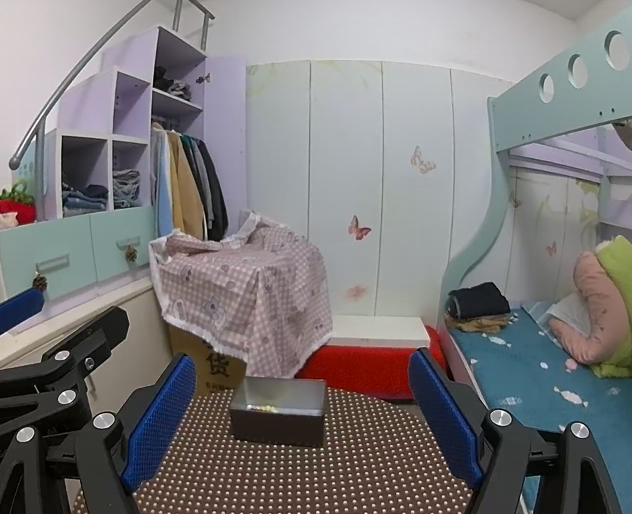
Q: does point (401,152) sit closer to the lens than point (302,438) does
Return a boolean.
A: false
Q: Say the depth of point (311,282). No need to be exact. Reply in plain English.
A: In this image, the depth of point (311,282) is roughly 1.5 metres.
Q: Next: depth of point (382,55) minus depth of point (266,363). No need to be exact. Reply in plain English.
A: The depth of point (382,55) exceeds that of point (266,363) by 0.5 metres.
Q: how far apart point (453,154) and point (382,55)
No need to be exact. Reply in plain English.
A: Between point (453,154) and point (382,55), the distance is 0.7 metres.
Q: At what distance from the camera does point (453,154) appear? No need to be exact. Reply in plain English.
A: Point (453,154) appears at a camera distance of 1.5 metres.
Q: Using depth, how far is point (195,135) from point (401,152)? No need to be exact. Reply in plain English.
A: Point (195,135) and point (401,152) are 1.2 metres apart.
